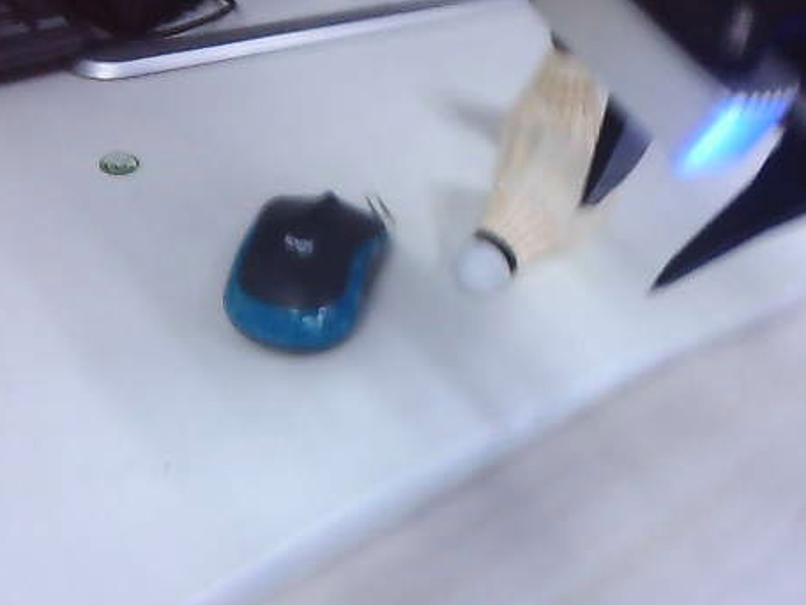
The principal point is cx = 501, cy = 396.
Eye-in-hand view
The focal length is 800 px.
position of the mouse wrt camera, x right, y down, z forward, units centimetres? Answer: -7.8, -5.7, 33.0
